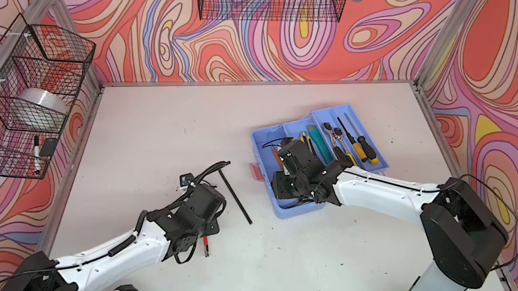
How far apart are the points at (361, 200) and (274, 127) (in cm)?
45.6
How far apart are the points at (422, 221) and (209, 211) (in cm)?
38.4
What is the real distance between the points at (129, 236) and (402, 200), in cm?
42.9
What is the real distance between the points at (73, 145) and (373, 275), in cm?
96.5
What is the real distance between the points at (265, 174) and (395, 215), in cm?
41.8
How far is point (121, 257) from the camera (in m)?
0.506
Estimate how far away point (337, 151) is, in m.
0.913
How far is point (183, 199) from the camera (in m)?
0.697
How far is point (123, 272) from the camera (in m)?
0.522
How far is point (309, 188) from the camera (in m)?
0.675
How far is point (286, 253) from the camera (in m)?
0.856
